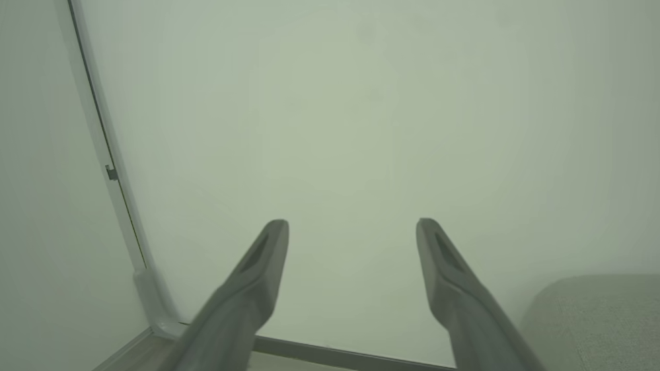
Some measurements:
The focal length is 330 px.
What's the camera's distance to the spot at [215, 30]? Report lengths in metres. No need to be exact.
Answer:
0.62 m.
Is the spot at [73, 96] out past 0.56 m from the camera? Yes or no?
Answer:
Yes.
is the spot at [283, 154] nearer to camera compared to the spot at [402, 40]
Yes or no?
Answer:
No.
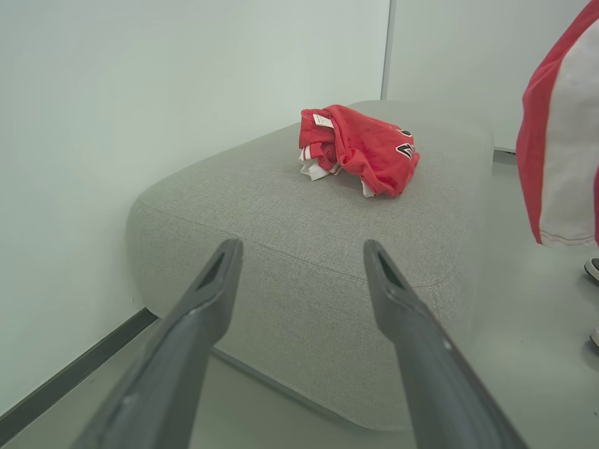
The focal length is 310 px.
What's the camera's distance to the spot at [35, 171]? Report lengths in metres. No need to be exact.
Answer:
0.44 m.
Is the spot at [340, 200] out past 0.9 m from the camera? Yes or no?
Answer:
No.
is the spot at [306, 239] nearer to camera compared to the spot at [536, 292]
Yes or no?
Answer:
Yes.
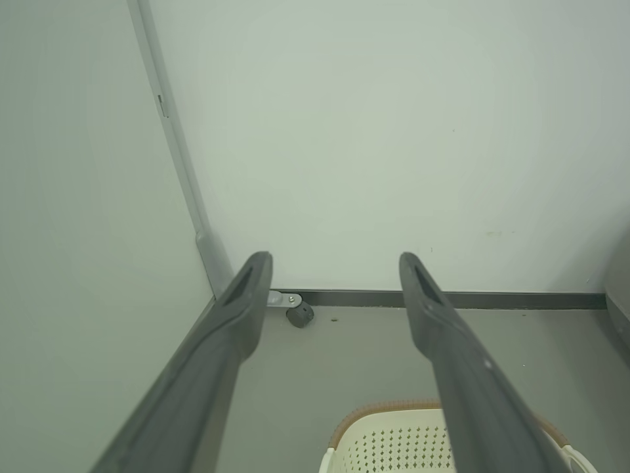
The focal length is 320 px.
What's the camera's distance to the spot at [585, 26]? Report lengths in metres. No need to be exact.
Answer:
0.46 m.
Is the spot at [469, 449] out past 0.03 m from the camera? Yes or no?
Answer:
Yes.
is the spot at [114, 216] nearer to camera compared to the spot at [340, 247]
Yes or no?
Answer:
Yes.
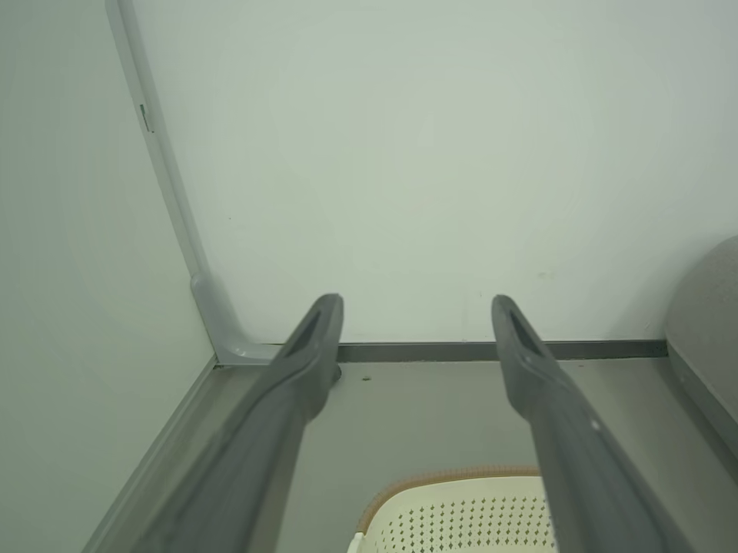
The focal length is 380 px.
What's the camera's distance to the spot at [723, 502]? Report lengths in metres. No need to be exact.
Answer:
0.48 m.
Is the spot at [165, 106] out past 1.2 m from the camera? Yes or no?
Answer:
No.
is the spot at [565, 189] nearer to camera compared to the spot at [184, 282]
Yes or no?
Answer:
Yes.
